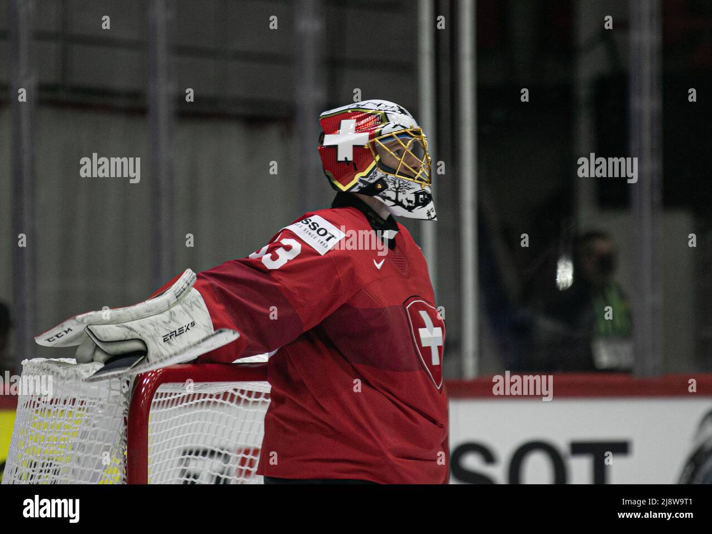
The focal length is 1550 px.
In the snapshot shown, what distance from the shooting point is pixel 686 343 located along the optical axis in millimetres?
8638

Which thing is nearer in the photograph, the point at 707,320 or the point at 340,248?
the point at 340,248

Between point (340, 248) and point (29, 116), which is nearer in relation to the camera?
point (340, 248)

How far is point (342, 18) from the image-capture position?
8.79m

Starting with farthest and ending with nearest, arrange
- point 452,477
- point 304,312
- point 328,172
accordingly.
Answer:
point 452,477, point 328,172, point 304,312

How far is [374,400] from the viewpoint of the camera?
3.16m

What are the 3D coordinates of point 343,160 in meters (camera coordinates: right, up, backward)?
(-0.03, 0.25, -3.58)

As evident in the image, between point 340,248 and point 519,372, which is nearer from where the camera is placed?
point 340,248

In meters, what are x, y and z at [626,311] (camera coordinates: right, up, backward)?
(1.51, -0.25, -8.60)

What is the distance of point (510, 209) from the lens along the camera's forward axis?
8.93 meters

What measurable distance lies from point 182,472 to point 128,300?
14.8ft

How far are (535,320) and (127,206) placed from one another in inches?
94.7

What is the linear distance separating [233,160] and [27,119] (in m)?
1.22

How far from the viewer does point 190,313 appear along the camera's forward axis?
2.74 meters

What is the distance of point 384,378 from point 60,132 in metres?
5.73

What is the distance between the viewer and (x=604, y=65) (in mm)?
8912

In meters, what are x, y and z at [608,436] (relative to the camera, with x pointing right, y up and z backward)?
(1.31, -0.88, -8.01)

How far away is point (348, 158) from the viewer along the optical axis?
3564 mm

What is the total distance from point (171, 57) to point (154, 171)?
2.12 feet

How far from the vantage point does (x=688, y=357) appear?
338 inches

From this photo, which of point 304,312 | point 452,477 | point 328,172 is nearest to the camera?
point 304,312

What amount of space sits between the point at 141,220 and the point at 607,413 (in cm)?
276

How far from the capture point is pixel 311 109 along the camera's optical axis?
28.4 ft
